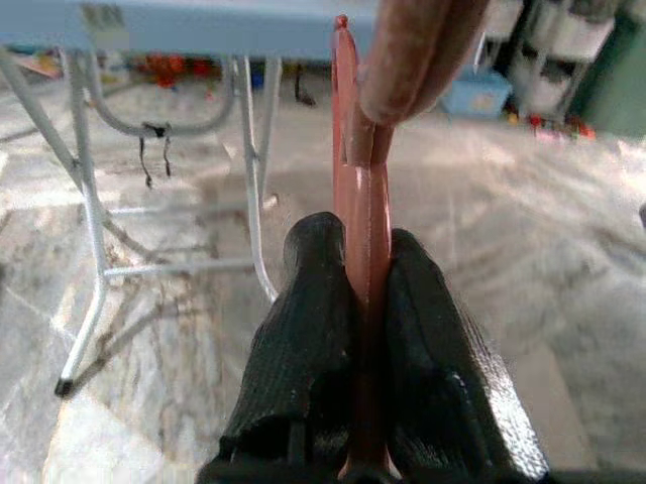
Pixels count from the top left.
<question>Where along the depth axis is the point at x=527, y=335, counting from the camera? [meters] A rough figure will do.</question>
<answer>1.05 m</answer>
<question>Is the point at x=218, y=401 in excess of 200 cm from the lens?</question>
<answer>No</answer>
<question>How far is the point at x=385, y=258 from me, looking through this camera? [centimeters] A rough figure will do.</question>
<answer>7 cm</answer>
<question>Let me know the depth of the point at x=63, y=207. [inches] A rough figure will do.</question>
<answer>49 in</answer>
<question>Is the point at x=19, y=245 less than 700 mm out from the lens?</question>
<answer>No</answer>
